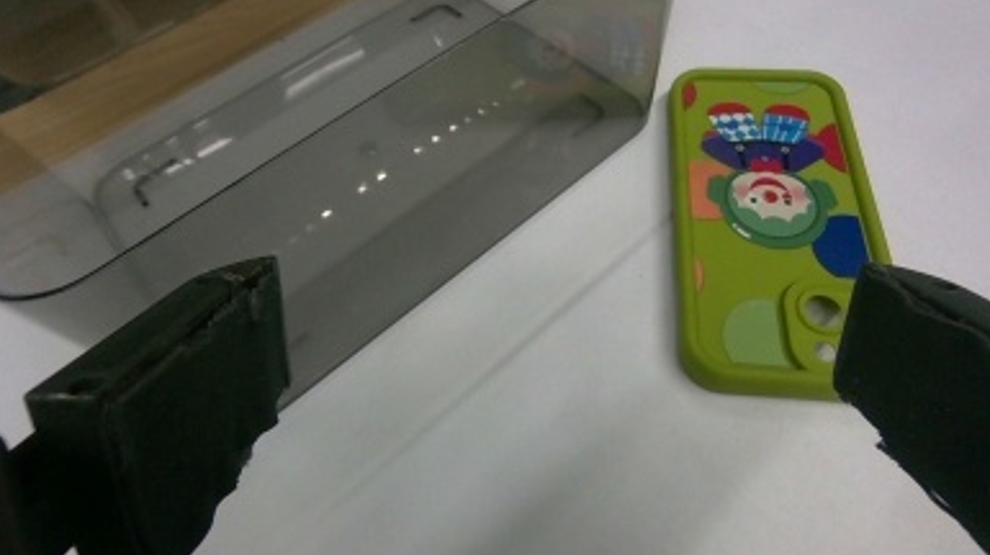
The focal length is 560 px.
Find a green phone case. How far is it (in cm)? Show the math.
Position in the image: (780, 237)
Endpoints: (675, 233), (880, 233)
Size in the image = 880 - 675 = 205 px
Real size ≈ 7.6 cm
Depth = focal length * real size / size in the image = 560 * 7.6 / 205 = 20.8 cm
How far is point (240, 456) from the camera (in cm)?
7.3
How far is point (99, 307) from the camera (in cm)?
12.1
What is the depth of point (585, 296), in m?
0.215
